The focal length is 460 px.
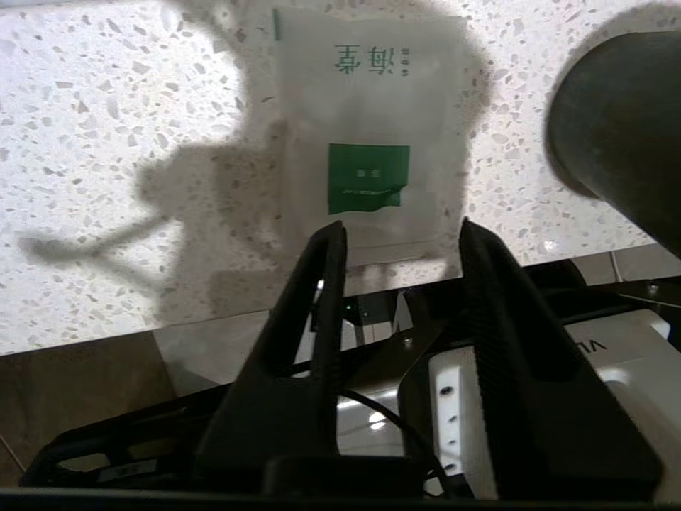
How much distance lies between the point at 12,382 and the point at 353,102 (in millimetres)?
788

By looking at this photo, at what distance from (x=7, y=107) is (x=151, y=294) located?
0.280 ft

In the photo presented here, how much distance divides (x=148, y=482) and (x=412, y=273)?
0.26m

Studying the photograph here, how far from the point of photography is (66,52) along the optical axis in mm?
158

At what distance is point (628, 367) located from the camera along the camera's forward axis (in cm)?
32.5

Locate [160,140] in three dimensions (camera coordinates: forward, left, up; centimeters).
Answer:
(17.5, 6.6, 4.2)

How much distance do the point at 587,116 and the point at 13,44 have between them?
197 millimetres

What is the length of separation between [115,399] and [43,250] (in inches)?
38.72

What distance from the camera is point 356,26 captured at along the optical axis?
0.540ft

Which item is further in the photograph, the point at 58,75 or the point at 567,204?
the point at 567,204

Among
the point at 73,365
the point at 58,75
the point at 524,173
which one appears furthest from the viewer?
the point at 73,365

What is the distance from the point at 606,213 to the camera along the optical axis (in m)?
0.21

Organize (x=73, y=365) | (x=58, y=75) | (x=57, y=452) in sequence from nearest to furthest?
(x=58, y=75)
(x=57, y=452)
(x=73, y=365)

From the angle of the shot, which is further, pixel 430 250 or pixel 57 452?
pixel 57 452

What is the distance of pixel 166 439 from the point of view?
13.70 inches

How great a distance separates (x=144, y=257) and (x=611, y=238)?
21.8 cm

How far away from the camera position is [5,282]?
0.636 ft

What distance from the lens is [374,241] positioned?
8.02 inches

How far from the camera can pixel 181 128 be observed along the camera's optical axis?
17.4 cm

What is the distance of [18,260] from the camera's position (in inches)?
7.49

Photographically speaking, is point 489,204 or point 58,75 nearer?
point 58,75

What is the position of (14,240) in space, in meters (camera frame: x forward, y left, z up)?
(0.186, 0.126, 0.006)

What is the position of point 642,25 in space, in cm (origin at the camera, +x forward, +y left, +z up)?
(17.7, -12.0, 9.1)
